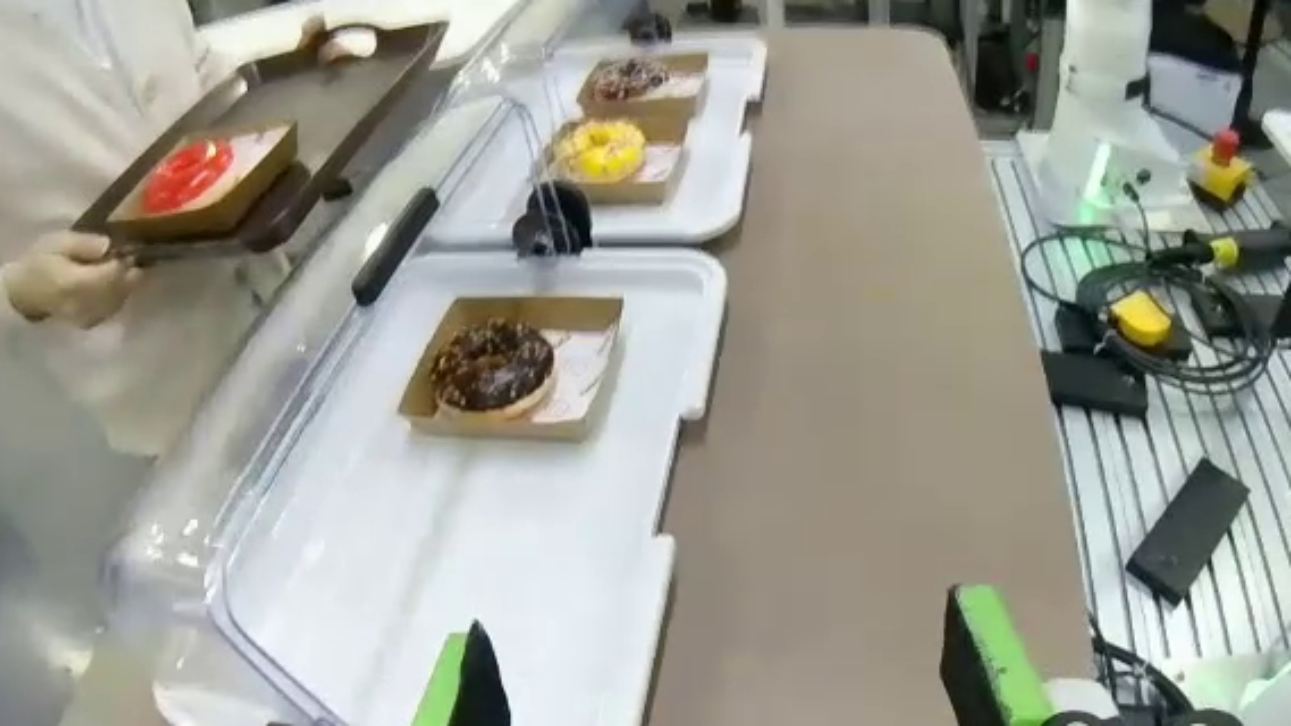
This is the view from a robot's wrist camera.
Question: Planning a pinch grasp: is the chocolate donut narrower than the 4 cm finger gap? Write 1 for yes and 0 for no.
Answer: 0

